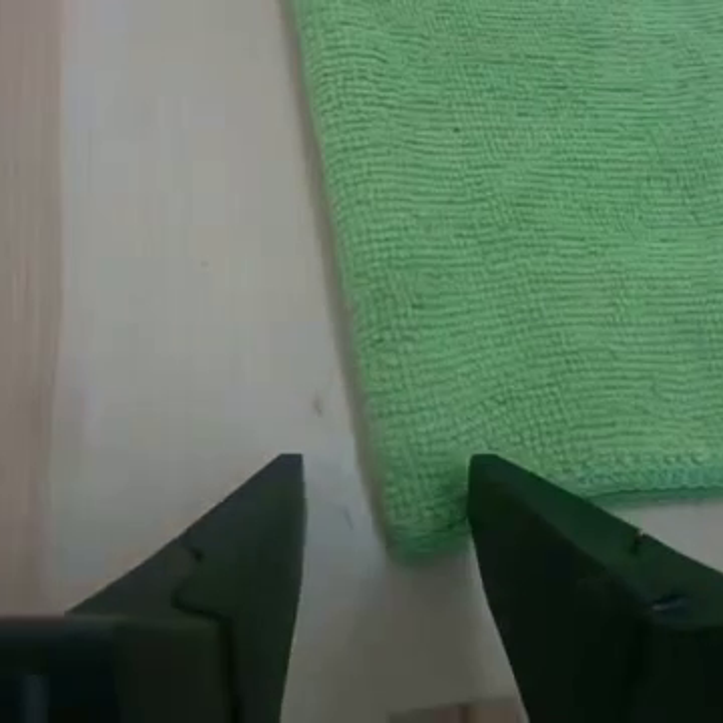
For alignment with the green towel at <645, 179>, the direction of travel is right.
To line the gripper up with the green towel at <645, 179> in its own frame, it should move 6 centimetres right and 4 centimetres up.
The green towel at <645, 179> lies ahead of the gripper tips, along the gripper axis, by 5 centimetres.
